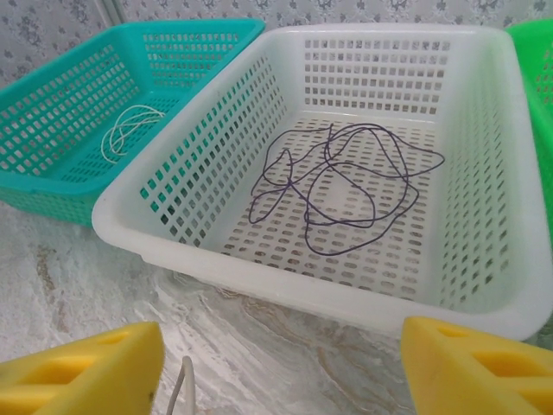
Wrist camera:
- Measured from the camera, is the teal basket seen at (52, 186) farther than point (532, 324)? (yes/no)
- yes
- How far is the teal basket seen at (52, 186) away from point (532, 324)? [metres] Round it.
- 0.30 m
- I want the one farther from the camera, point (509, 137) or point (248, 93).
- point (248, 93)
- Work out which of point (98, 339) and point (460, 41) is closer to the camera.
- point (98, 339)
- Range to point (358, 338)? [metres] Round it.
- 0.25 m
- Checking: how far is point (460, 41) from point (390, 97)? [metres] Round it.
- 0.09 m
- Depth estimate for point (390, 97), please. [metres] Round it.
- 0.41 m
